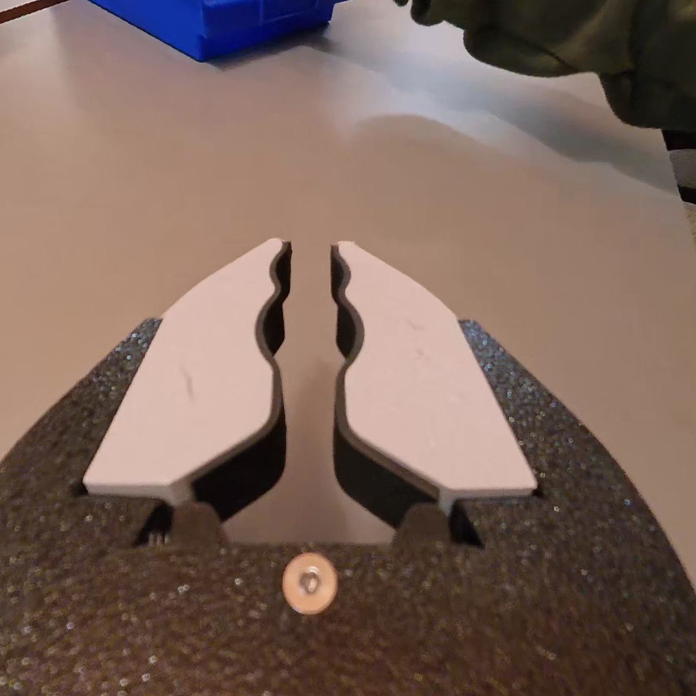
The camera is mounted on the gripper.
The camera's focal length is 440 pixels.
sensor-to-bare grey table at pixel 73,183 distance	237 mm.
less depth (the spot at pixel 306,460 vs the spot at pixel 55,154)	The spot at pixel 306,460.
Distance (the bare grey table at pixel 73,183, the spot at pixel 35,95)	116 mm.
